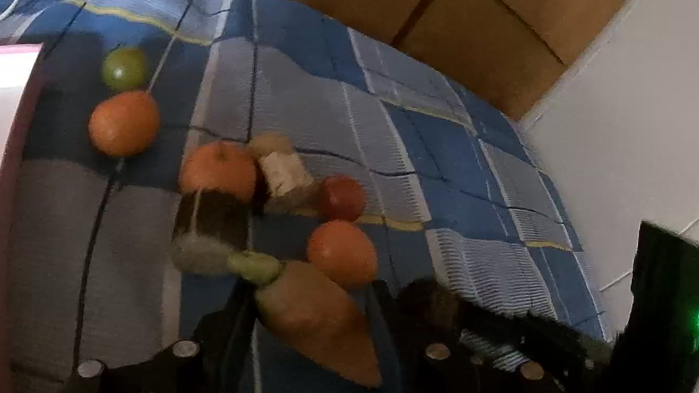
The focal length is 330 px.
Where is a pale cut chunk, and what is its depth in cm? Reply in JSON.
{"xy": [284, 173], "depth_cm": 17.1}
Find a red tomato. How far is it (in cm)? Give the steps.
Pixel: (341, 198)
Edge pixels: (317, 196), (366, 199)
Span in pixels = √((366 − 317)² + (199 − 196)²) = 49 px
Actual span ≈ 3.0 cm
Distance = focal length × actual span / span in pixels = 330 × 3.0 / 49 = 20.2 cm
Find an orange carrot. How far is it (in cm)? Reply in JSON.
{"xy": [313, 314], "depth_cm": 10.5}
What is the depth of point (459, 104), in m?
0.41
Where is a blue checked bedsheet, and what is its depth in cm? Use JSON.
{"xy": [445, 170], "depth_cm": 28.8}
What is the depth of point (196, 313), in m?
0.13
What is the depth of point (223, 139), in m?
0.20
